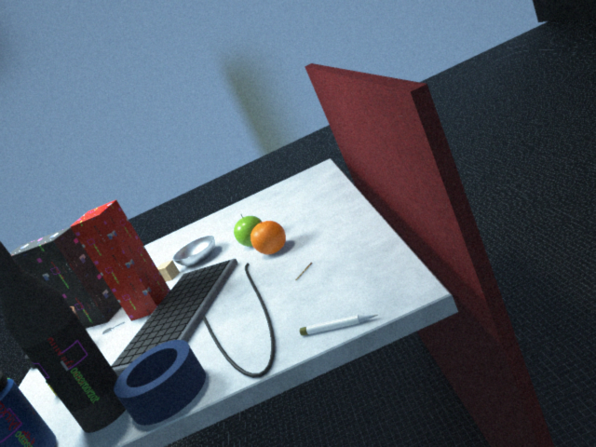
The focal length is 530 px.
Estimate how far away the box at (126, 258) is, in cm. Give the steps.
Actual size ≈ 9.3 cm
Edges: (101, 274), (144, 247)
Size in the image = √((144 − 101)² + (274 − 247)²) = 51 px
Distance from the camera = focal length × actual size ÷ size in the image = 530 × 9.3 ÷ 51 = 96.6 cm
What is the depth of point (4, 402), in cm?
67.7
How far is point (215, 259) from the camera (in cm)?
114.0
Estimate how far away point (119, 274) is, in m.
0.987
